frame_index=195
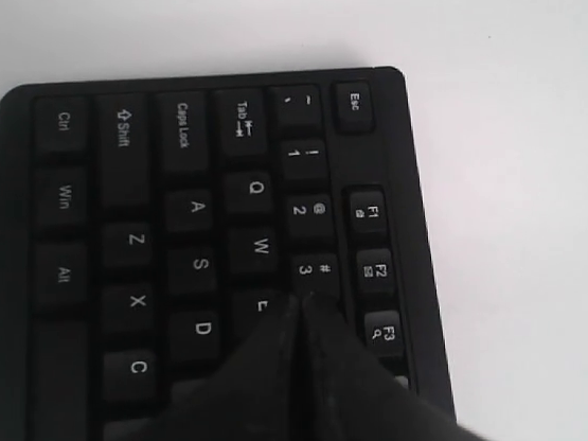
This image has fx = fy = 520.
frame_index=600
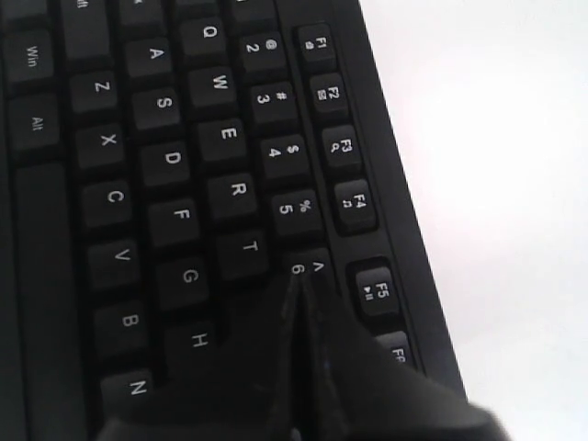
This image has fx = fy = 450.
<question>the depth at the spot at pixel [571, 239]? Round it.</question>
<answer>16 cm</answer>
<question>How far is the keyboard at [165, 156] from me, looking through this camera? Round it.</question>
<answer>15 cm</answer>
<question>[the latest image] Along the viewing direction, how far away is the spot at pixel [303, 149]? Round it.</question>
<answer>15 cm</answer>
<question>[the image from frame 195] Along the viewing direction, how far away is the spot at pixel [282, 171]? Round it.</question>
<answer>17 cm</answer>
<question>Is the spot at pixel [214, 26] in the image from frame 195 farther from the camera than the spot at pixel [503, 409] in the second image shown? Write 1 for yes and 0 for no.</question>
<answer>1</answer>
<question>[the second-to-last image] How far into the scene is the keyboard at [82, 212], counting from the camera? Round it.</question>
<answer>16 cm</answer>
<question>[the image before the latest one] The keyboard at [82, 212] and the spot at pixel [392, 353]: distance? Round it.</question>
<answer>10 cm</answer>
